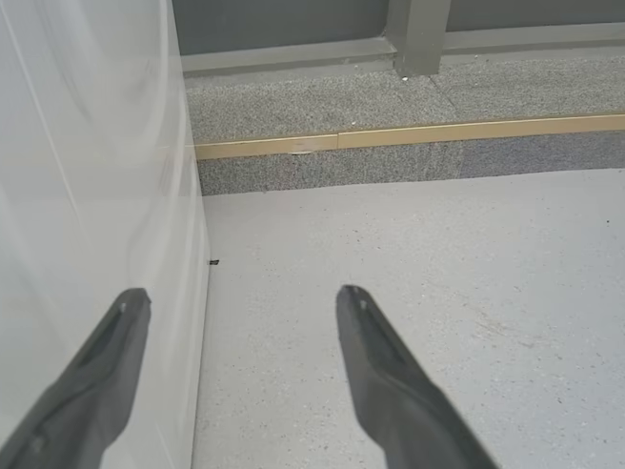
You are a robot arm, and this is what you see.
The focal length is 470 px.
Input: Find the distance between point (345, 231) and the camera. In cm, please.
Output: 84.6 cm
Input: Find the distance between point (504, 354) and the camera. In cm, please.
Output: 64.9 cm
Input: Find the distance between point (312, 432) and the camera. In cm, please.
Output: 55.1 cm
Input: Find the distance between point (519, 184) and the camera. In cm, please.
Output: 95.8 cm
